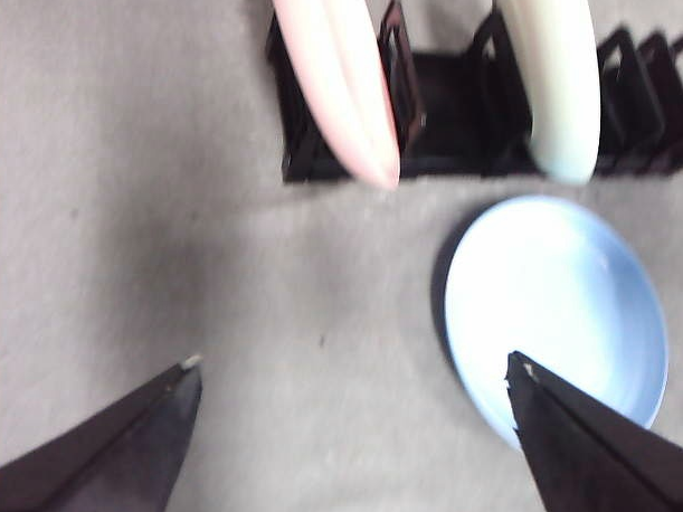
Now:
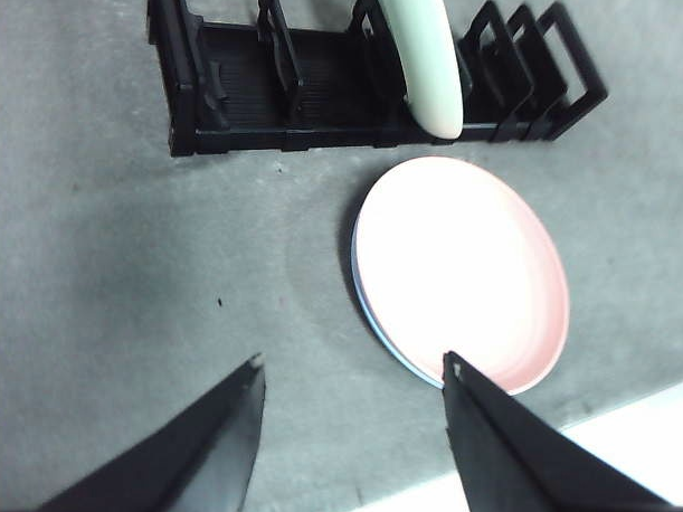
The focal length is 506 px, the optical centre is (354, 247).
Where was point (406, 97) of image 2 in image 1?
[531, 134]
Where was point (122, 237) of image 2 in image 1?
[234, 268]
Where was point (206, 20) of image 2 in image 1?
hidden
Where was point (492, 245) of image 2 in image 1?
[598, 294]
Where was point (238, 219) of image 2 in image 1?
[344, 254]
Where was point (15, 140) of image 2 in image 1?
[138, 162]
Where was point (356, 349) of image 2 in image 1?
[451, 399]
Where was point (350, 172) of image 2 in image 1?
[455, 206]
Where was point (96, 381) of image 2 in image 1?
[206, 416]
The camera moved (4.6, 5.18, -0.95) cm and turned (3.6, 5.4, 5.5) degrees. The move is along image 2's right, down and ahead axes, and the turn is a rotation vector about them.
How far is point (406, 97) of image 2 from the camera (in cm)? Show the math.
Match in image 1: (531, 134)
Lens distortion: small
Corrected for the turn = (531, 134) rotated by (-3.6, -5.4, -5.5) degrees = (468, 156)
Disparity in x = 468 - 406 = 62 px
Pixels from centre = 468 - 354 = 114 px
Depth = (focal length × move right - pixels from centre × move ahead) / disparity = (506 × 4.6 - 114 × (-0.95)) / 62 = (2327.6 - (-108.3)) / 62 = 2435.9 / 62 = 39.3 cm
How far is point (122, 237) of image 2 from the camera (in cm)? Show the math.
Match in image 1: (234, 268)
Lens distortion: small
Corrected for the turn = (234, 268) rotated by (-3.6, -5.4, -5.5) degrees = (186, 315)
Disparity in y = 315 - 237 = 78 px
Pixels from centre = 315 - 247 = 68 px
Depth = (focal length × move down - pixels from centre × move ahead) / disparity = (506 × 5.18 - 68 × (-0.95)) / 78 = (2621.08 - (-64.6)) / 78 = 2685.68 / 78 = 34.4 cm
